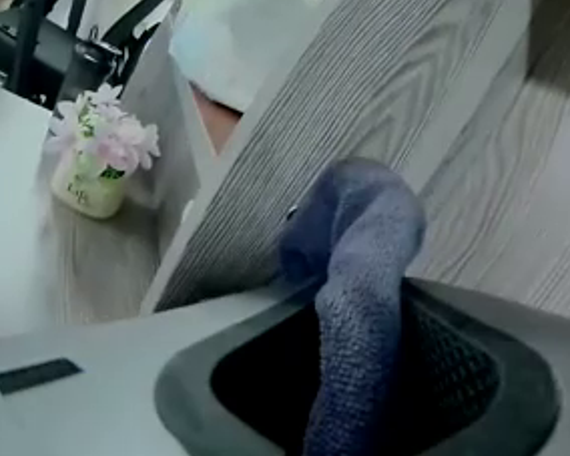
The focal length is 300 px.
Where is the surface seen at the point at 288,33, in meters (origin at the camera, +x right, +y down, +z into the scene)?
(-0.003, -0.095, 0.132)

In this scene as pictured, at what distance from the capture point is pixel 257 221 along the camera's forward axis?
0.114 metres

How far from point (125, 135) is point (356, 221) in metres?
0.434

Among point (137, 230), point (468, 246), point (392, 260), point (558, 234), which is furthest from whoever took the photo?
point (137, 230)

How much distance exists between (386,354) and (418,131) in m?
0.090

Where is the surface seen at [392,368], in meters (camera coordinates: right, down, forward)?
(0.027, 0.039, 0.079)

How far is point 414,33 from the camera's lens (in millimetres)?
84

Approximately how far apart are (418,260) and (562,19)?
18.0cm

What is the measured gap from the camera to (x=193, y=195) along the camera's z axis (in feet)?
1.575

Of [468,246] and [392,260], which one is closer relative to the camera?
[392,260]

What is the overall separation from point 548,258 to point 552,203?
0.092 feet

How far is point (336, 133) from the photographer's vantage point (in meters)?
0.101

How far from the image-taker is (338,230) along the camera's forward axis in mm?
109

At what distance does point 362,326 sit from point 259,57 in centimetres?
13.3

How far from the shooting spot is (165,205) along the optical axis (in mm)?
582

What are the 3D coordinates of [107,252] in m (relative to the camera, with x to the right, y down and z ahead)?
(-0.279, 0.049, 0.484)

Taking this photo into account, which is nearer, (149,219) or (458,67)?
(458,67)

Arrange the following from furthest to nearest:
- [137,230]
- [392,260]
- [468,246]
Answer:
[137,230], [468,246], [392,260]

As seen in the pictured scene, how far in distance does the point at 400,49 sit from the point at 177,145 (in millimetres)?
600

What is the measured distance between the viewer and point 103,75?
54.2 cm

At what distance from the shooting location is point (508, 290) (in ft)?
0.437

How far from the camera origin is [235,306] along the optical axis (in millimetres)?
95

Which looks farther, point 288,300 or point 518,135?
point 518,135
